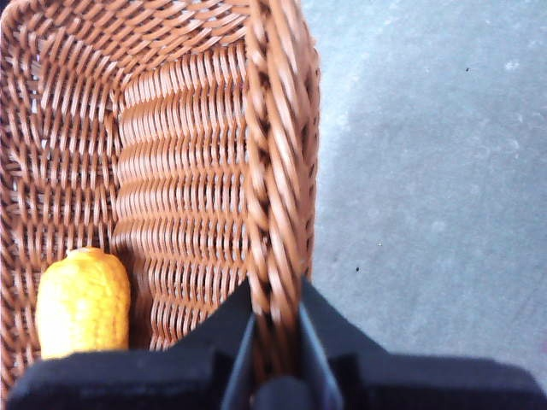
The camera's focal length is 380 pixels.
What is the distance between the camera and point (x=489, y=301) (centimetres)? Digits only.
31.6
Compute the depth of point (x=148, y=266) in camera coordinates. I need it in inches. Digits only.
8.0
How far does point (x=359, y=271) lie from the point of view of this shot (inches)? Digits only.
14.4
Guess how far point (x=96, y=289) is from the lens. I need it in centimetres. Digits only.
18.5
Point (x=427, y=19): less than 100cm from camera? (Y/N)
Y.
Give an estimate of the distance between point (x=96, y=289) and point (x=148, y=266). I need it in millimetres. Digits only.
27
